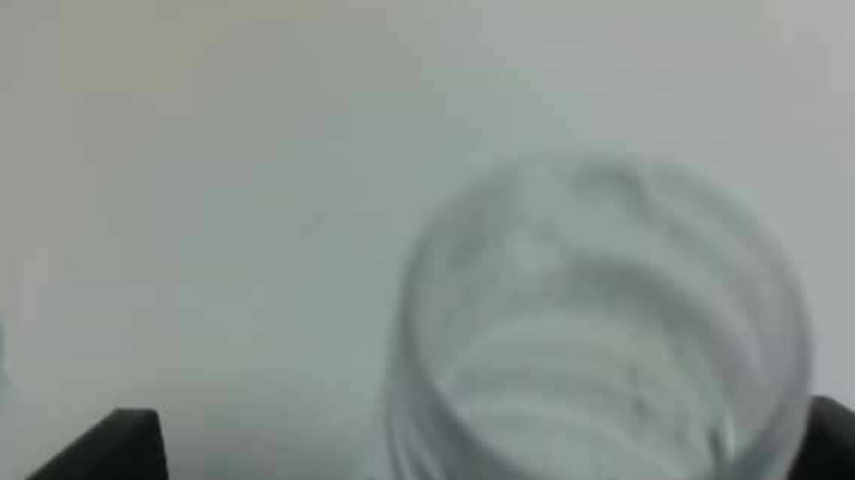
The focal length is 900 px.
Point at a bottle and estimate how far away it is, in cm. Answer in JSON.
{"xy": [593, 407], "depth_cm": 24.8}
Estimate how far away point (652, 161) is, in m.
0.307
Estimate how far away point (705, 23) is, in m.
0.356
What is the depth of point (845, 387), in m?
0.251
